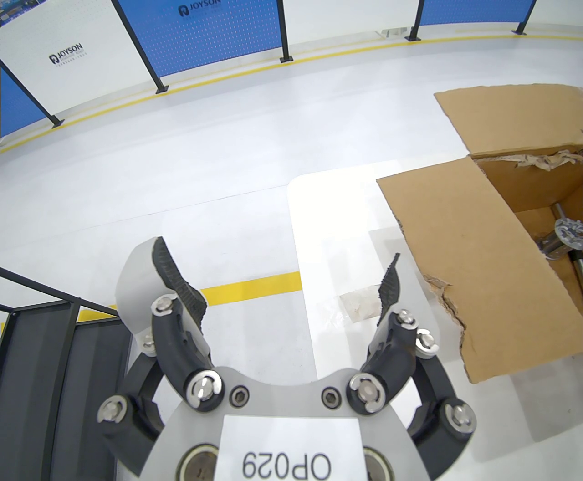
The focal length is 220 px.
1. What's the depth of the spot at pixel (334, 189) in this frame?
I'd estimate 47.0 centimetres.
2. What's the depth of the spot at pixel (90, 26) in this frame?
I'd estimate 177.4 centimetres.
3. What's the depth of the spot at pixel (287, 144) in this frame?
I'd estimate 159.7 centimetres.
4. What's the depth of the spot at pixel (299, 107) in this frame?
I'd estimate 183.2 centimetres.
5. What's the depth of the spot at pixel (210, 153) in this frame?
I'd estimate 166.1 centimetres.
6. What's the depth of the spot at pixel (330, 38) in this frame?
I'd estimate 225.3 centimetres.
